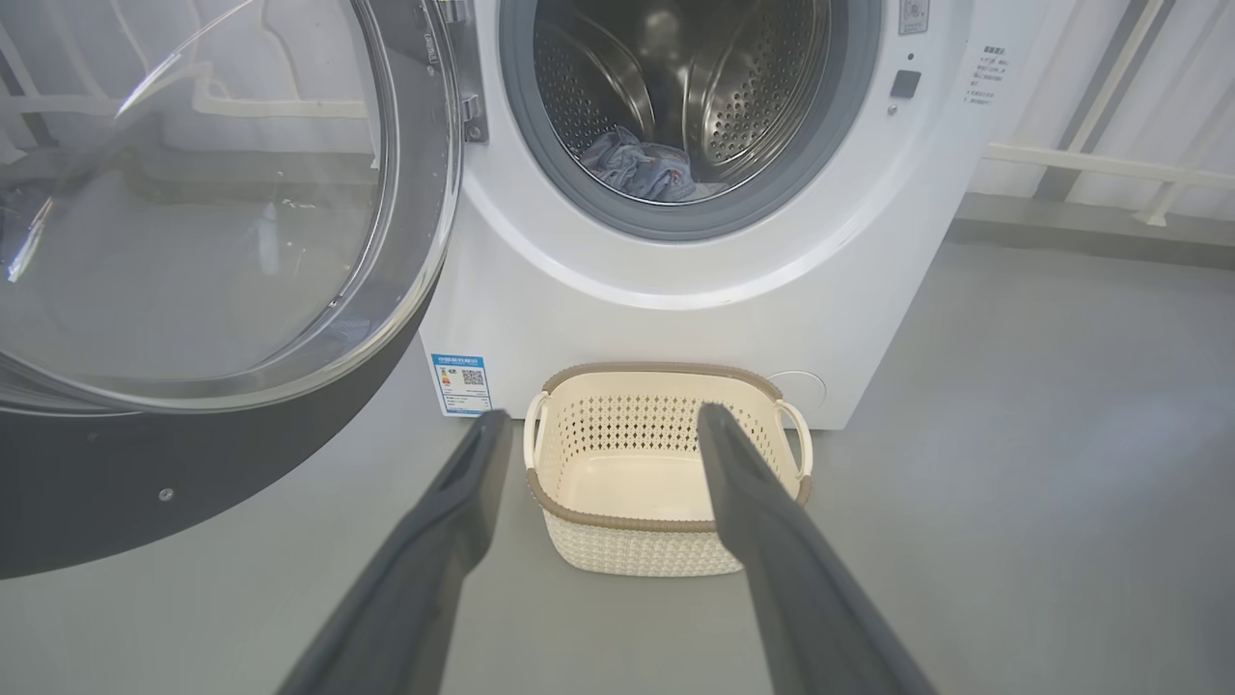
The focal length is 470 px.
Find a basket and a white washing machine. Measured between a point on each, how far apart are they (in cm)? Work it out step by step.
Basket: at (611, 445), depth ≈ 61.9 cm
White washing machine: at (825, 99), depth ≈ 42.4 cm
Offset across the image ≈ 40.8 cm
Depth offset = 61.9 − 42.4 = 19.5 cm
Straight-line distance = √(offset across the image² + depth offset²) = √(40.8² + 19.5²) = 45.2 cm
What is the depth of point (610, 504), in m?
0.57
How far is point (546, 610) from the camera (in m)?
0.47
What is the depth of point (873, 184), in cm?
45.9
